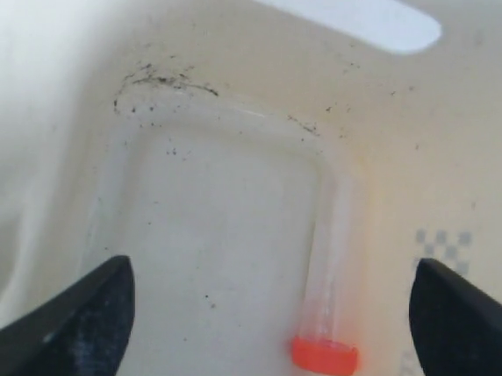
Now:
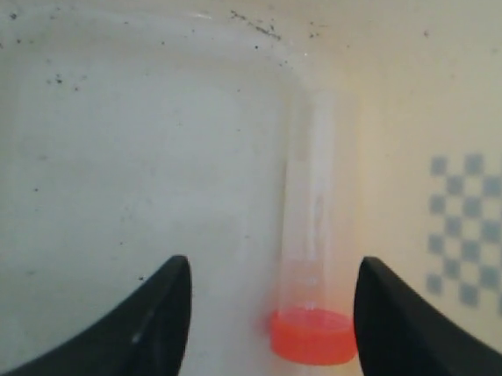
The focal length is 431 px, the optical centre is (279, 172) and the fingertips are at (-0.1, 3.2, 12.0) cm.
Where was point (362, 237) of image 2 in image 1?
[365, 286]
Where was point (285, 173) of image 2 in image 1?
[313, 231]
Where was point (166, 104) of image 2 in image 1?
[237, 173]
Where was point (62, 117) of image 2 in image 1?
[172, 176]
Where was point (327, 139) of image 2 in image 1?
[345, 210]
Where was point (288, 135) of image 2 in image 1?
[317, 204]
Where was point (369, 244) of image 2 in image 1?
[369, 288]
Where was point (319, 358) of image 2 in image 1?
[327, 370]
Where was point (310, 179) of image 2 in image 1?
[330, 238]
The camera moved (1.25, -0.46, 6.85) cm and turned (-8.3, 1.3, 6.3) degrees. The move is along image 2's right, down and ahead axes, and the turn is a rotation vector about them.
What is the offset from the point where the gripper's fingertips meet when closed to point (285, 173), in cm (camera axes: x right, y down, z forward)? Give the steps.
In image 1: (313, 231)
Lens distortion: small
Corrected for the turn = (313, 231) rotated by (8.3, -1.3, -6.3) degrees = (306, 165)
Disparity in x = 306 - 285 = 21 px
Pixels from centre = 306 - 279 = 27 px
Depth = (focal length × move right - pixels from centre × move ahead) / disparity = (431 × 1.25 - 27 × 6.85) / 21 = (538.75 - 184.95) / 21 = 353.8 / 21 = 16.8 cm
Right of the camera = (x - centre x) × depth / focal length = (285 - 279) × 16.8 / 431 = 0.2 cm
Down from the camera = (y - centre y) × depth / focal length = (173 - 172) × 16.8 / 431 = 0.0 cm
Offset = (right, down, depth) - fingertips = (0.2, 0.0, 16.8) - (-0.1, 3.2, 12.0) = (0.3, -3.2, 4.8) cm
Between the fingers? no
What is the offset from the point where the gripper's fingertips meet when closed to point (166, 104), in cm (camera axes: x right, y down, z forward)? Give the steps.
In image 1: (237, 173)
Lens distortion: small
Corrected for the turn = (237, 173) rotated by (8.3, -1.3, -6.3) degrees = (224, 115)
Disparity in x = 224 - 166 = 58 px
Pixels from centre = 224 - 279 = -55 px
Depth = (focal length × move right - pixels from centre × move ahead) / disparity = (431 × 1.25 - (-55) × 6.85) / 58 = (538.75 - (-376.75)) / 58 = 915.5 / 58 = 15.8 cm
Right of the camera = (x - centre x) × depth / focal length = (166 - 279) × 15.8 / 431 = -4.1 cm
Down from the camera = (y - centre y) × depth / focal length = (104 - 172) × 15.8 / 431 = -2.5 cm
Offset = (right, down, depth) - fingertips = (-4.1, -2.5, 15.8) - (-0.1, 3.2, 12.0) = (-4.0, -5.7, 3.8) cm
Between the fingers? no
